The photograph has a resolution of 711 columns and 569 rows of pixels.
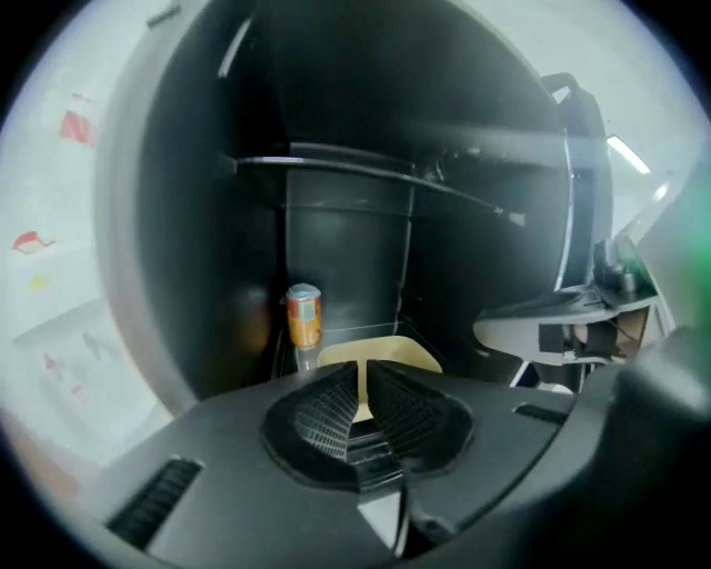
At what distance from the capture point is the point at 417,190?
1.152 ft

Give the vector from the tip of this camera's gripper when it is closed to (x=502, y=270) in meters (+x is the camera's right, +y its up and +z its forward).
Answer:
(0.194, 0.070, 0.082)

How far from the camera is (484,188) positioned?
7.80 inches

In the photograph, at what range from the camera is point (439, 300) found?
0.316m

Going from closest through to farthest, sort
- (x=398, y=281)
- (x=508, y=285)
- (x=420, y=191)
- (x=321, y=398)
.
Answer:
(x=321, y=398) → (x=508, y=285) → (x=420, y=191) → (x=398, y=281)

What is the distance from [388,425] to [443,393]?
0.164 feet

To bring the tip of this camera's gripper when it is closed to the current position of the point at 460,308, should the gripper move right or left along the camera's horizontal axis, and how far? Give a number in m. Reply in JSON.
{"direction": "right", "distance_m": 0.173}

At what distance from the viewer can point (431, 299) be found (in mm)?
337

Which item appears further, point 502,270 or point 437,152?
point 437,152

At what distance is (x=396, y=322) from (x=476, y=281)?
0.881 feet

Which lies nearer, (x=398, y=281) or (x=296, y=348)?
(x=296, y=348)

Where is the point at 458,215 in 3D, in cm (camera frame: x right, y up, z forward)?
(17.6, 11.7, 25.7)

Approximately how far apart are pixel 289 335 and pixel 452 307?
12.15 inches

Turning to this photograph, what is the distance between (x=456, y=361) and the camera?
271 mm

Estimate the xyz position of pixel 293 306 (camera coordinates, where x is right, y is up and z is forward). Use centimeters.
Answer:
(-10.5, -4.0, 26.9)

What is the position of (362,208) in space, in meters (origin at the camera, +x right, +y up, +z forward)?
(0.012, 0.159, 0.344)

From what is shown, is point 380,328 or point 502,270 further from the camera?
point 380,328

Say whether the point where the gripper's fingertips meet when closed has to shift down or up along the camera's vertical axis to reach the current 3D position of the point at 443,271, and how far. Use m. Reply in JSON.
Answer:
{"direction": "up", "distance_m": 0.074}

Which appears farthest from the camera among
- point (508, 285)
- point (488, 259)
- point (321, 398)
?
point (488, 259)

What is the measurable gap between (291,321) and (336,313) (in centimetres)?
13.9

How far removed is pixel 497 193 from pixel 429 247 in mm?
169

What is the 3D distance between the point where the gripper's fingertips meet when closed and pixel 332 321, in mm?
308

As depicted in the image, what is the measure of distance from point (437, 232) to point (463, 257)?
0.267 feet

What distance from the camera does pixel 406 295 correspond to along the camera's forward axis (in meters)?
0.425

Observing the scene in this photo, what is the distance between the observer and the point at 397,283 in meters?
0.427

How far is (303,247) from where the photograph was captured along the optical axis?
33.5cm

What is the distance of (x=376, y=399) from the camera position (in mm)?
94
